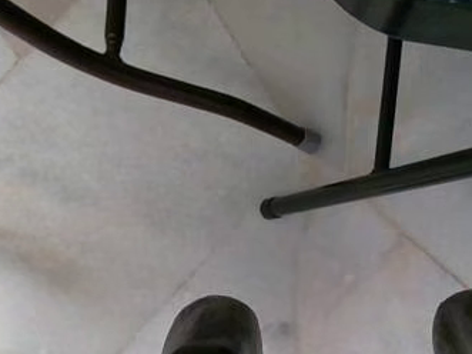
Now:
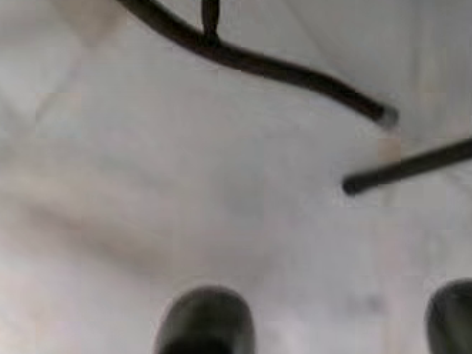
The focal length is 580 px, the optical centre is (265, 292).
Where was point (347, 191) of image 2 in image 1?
[265, 214]
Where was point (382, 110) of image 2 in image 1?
[303, 137]
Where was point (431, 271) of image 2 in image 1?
[344, 299]
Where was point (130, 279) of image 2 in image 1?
[46, 291]
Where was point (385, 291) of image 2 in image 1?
[298, 318]
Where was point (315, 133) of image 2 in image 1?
[238, 154]
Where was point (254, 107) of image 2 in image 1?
[178, 125]
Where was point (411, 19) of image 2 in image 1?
[343, 42]
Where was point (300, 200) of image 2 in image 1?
[218, 221]
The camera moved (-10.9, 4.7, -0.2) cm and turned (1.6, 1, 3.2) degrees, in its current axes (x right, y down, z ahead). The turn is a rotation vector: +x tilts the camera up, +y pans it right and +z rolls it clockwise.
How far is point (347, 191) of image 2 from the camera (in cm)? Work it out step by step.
In image 1: (265, 214)
Lens distortion: small
Corrected for the turn = (265, 214) rotated by (-1.6, -1, -3.2) degrees = (251, 231)
Disparity in x = 251 − 347 = -96 px
Pixels from centre = 251 − 265 = -14 px
Depth = (focal length × move right − pixels from centre × move ahead) / disparity = (580 × (-10.9) − (-14) × (-0.2)) / (-96) = (-6322 − 2.8) / (-96) = -6324.8 / (-96) = 65.9 cm
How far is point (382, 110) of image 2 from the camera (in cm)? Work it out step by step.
In image 1: (303, 137)
Lens distortion: small
Corrected for the turn = (303, 137) rotated by (-1.6, -1, -3.2) degrees = (284, 153)
Disparity in x = 284 − 382 = -98 px
Pixels from centre = 284 − 265 = 19 px
Depth = (focal length × move right − pixels from centre × move ahead) / disparity = (580 × (-10.9) − 19 × (-0.2)) / (-98) = (-6322 − (-3.8)) / (-98) = -6318.2 / (-98) = 64.5 cm
